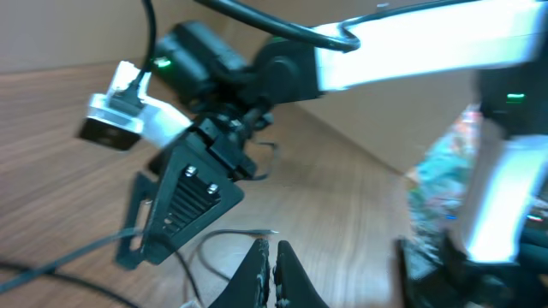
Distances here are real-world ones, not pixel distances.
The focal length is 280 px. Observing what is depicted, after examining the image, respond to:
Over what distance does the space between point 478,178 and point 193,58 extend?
348mm

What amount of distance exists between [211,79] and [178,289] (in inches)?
9.04

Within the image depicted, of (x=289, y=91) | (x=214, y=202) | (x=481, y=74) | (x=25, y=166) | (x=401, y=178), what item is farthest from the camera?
(x=401, y=178)

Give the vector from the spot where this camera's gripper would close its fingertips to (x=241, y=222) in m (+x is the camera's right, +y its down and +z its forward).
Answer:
(-0.051, 0.070, 0.331)

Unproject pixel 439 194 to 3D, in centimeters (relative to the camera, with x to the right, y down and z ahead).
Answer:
(137.6, 33.4, 230.3)

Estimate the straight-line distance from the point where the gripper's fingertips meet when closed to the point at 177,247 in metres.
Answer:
0.111

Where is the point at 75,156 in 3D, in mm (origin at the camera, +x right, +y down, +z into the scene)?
(-270, 2, 373)

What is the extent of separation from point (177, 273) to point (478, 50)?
0.362 m

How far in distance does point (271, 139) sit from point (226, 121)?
0.434 metres

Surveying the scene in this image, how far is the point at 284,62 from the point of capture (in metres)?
0.222

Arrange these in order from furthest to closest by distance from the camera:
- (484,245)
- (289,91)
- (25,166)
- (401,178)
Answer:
(401,178), (484,245), (25,166), (289,91)

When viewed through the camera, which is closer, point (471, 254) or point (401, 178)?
point (471, 254)

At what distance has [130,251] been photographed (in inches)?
8.40

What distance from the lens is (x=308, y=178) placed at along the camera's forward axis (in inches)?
24.34

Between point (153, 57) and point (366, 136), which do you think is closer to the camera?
point (153, 57)

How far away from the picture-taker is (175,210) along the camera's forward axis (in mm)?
186

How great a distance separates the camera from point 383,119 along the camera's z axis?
0.861 m

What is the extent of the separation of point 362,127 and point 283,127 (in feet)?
0.962

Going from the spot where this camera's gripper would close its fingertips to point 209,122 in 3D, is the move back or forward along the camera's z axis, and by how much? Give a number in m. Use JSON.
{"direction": "forward", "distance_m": 0.117}

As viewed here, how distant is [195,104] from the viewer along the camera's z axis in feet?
0.854

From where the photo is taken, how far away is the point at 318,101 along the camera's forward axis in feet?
2.932

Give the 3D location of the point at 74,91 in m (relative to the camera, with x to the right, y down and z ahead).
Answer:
(-0.340, -0.108, 0.466)

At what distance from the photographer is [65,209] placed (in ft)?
1.029

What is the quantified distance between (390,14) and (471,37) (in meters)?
0.064

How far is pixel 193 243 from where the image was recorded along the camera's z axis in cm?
36.0

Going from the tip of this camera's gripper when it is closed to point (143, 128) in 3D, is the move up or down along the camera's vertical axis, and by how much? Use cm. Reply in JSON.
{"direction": "up", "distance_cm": 5.4}

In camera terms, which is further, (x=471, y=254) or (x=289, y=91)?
(x=471, y=254)
